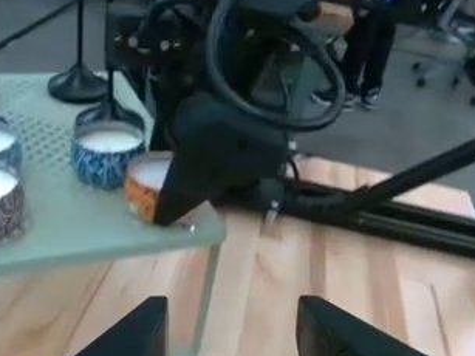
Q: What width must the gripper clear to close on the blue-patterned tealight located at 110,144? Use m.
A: The blue-patterned tealight located at 110,144 has a width of 0.055 m.
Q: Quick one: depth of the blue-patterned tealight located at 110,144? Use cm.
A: Looking through the camera, the blue-patterned tealight located at 110,144 is about 40.5 cm away.
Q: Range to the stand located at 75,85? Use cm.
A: The camera sees the stand located at 75,85 at a depth of 54.2 cm.
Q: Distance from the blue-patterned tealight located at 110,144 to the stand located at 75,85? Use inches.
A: In the real scene, the stand located at 75,85 and the blue-patterned tealight located at 110,144 are separated by 6.9 in, point to point.
